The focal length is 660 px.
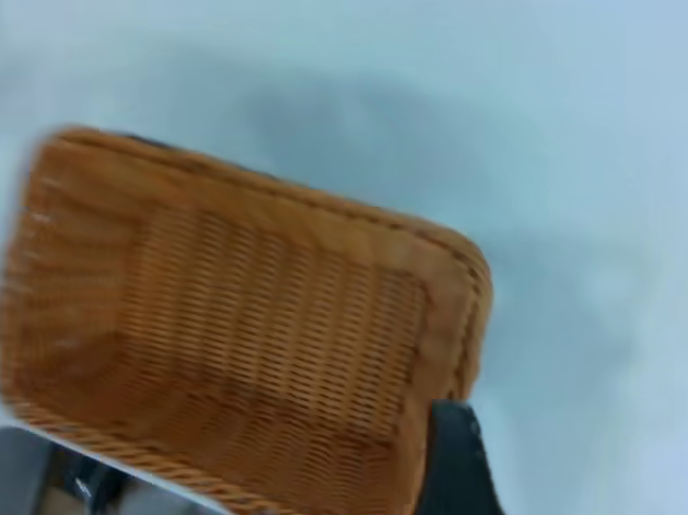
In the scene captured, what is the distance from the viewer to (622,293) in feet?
1.67

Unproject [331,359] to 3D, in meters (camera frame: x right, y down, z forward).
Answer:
(-0.009, 0.075, 0.489)

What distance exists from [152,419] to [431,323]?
0.20 meters

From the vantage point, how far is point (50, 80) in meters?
0.58

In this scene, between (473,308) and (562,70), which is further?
(562,70)

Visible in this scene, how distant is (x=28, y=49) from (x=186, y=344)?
0.995 feet

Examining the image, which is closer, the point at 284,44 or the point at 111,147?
the point at 111,147

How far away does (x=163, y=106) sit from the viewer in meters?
0.57

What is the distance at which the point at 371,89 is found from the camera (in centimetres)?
54.0

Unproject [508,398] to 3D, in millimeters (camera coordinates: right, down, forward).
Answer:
(128, 110, 522)

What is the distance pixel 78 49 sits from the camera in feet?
1.90

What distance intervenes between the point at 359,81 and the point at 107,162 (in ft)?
0.69

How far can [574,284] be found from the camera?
0.52 meters

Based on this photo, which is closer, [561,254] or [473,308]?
[473,308]

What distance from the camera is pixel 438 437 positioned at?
10.8 centimetres

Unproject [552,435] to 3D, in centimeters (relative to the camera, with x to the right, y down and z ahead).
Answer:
(16.1, 13.7, 51.6)

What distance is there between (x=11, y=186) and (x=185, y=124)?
0.549 feet

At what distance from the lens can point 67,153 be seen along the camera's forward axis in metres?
0.43

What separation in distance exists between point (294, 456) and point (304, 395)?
0.05 m

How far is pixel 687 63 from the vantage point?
0.50 meters

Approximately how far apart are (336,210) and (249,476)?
0.18m
